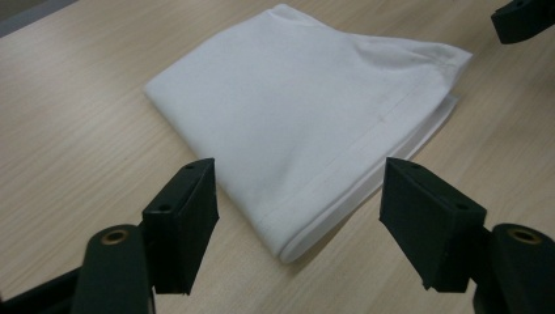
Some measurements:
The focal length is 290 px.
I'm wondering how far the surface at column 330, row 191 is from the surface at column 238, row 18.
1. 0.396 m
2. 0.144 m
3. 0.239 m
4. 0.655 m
3.
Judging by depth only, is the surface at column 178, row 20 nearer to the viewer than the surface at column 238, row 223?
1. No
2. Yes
1.
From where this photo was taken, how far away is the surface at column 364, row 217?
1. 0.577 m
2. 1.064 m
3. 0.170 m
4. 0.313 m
3.
